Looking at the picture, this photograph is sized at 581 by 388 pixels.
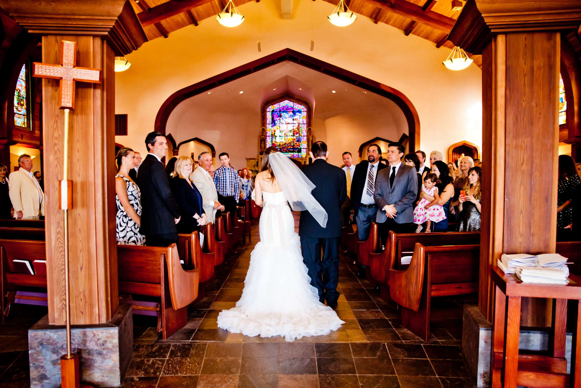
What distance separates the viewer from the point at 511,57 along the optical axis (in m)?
2.03

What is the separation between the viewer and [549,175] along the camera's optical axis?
202 centimetres

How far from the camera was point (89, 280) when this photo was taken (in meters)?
2.13

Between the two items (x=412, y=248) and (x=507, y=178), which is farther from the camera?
(x=412, y=248)

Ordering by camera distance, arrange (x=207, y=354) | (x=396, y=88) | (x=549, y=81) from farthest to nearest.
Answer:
(x=396, y=88) > (x=207, y=354) > (x=549, y=81)

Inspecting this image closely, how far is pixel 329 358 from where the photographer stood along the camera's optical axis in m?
2.37

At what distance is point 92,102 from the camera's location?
2078mm

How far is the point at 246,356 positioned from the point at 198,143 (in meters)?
11.9

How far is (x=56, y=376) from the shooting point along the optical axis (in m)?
2.06

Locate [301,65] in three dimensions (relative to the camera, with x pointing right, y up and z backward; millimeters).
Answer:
(334, 3893, -11016)

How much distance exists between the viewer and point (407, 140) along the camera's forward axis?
10117mm

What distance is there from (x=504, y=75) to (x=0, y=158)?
1066cm

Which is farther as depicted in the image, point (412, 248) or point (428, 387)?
point (412, 248)

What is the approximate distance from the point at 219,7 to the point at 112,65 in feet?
25.4

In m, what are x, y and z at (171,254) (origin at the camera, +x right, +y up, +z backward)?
(-0.83, -0.42, -2.53)

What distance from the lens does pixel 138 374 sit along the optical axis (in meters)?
2.20

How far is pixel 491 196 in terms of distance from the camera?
2.09m

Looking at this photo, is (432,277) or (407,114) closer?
(432,277)

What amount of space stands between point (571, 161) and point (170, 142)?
33.2 ft

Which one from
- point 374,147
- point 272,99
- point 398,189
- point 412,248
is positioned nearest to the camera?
point 412,248

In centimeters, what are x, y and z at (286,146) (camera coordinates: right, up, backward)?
(-18, 203, -1563)

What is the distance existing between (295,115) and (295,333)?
45.0ft

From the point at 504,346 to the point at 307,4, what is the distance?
9210 mm
